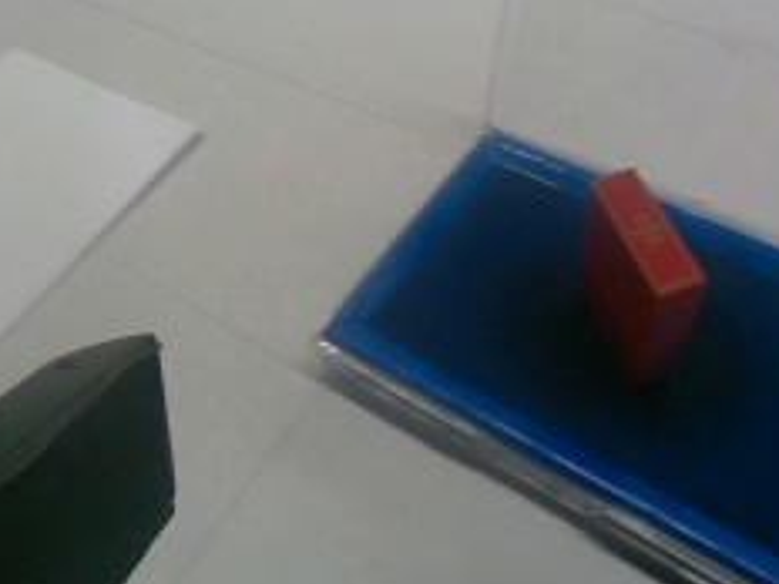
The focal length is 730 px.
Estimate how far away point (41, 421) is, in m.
0.067
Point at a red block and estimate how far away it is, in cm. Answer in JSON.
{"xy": [643, 276], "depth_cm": 14.4}
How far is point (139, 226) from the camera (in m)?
0.237
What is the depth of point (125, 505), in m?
0.079
